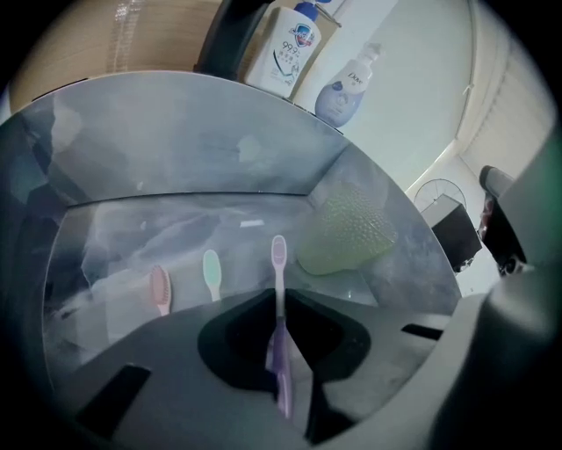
Where in the image can you see the sink?
Answer:
x=176, y=159
Would the spot at x=318, y=286 be more than 2 inches from the camera in this shot? Answer yes or no.
Answer:
yes
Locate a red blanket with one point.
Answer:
not in the image
